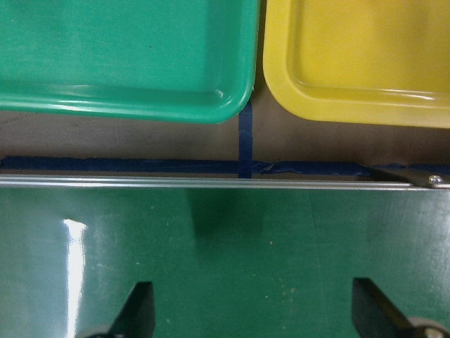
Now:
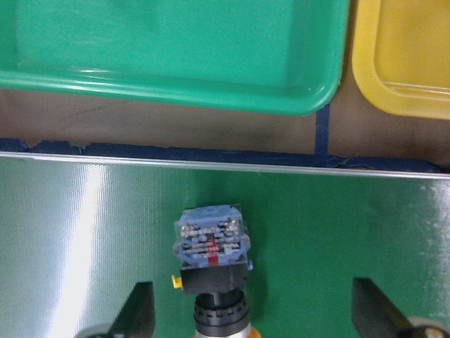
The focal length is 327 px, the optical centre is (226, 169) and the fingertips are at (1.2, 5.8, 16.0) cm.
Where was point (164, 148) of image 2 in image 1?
[81, 159]
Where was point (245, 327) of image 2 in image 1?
out of view
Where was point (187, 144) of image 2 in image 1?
[105, 154]
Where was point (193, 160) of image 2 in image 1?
[113, 171]
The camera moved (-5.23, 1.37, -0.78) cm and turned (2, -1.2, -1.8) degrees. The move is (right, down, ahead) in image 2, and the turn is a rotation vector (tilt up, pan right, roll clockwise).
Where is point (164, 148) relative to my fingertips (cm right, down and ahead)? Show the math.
In image 1: (81, 159)
Lens distortion: small
Corrected for the turn = (81, 159) rotated by (-2, 1.2, 1.8) degrees = (89, 166)
Disparity in x = 89 - 164 = -75 px
Pixels from centre = 89 - 226 = -137 px
Depth = (focal length · move right - pixels from centre · move ahead) / disparity = (327 · (-5.23) - (-137) · (-0.78)) / (-75) = (-1710.21 - 106.86) / (-75) = -1817.07 / (-75) = 24.2 cm
Right of the camera = (x - centre x) · depth / focal length = (164 - 226) · 24.2 / 327 = -4.6 cm
Down from the camera = (y - centre y) · depth / focal length = (148 - 169) · 24.2 / 327 = -1.6 cm
From the fingertips = (right, down, depth) - fingertips = (-4.6, -1.6, 24.2) - (1.2, 5.8, 16.0) = (-5.8, -7.4, 8.2) cm
Between the fingers? no
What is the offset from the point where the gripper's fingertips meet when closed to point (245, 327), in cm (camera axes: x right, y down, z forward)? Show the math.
In image 1: out of view, so can't triangulate
Depth ≈ 16.4 cm
Right of the camera = (x - centre x) · depth / focal length = (245 - 226) · 16.4 / 327 = 1.0 cm
Down from the camera = (y - centre y) · depth / focal length = (327 - 169) · 16.4 / 327 = 7.9 cm
From the fingertips = (right, down, depth) - fingertips = (1.0, 7.9, 16.4) - (1.2, 5.8, 16.0) = (-0.2, 2.1, 0.4) cm
Between the fingers? no
